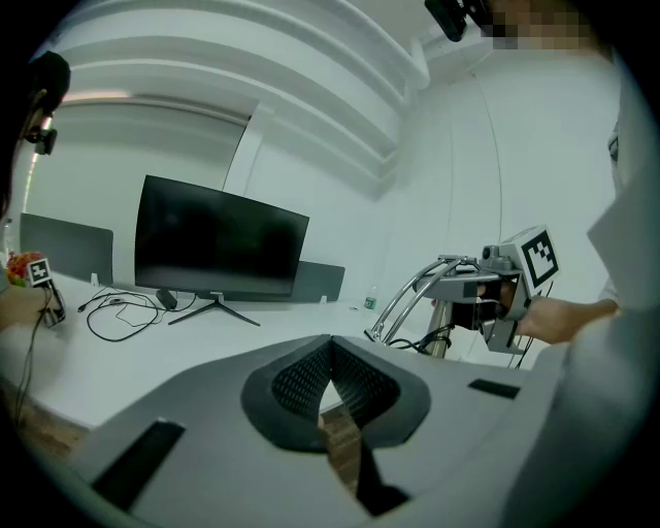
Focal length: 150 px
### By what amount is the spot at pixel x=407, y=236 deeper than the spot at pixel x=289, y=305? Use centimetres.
Approx. 17.7 cm

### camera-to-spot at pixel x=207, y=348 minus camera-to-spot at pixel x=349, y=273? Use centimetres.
Approx. -76.0 cm

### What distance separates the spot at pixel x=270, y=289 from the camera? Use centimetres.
Approx. 61.2 cm

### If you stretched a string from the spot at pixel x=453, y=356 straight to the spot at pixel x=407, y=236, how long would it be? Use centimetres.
Approx. 77.0 cm

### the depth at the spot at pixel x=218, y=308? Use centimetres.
Approx. 55.1 cm

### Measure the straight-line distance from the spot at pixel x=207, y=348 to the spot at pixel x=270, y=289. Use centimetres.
Approx. 31.8 cm

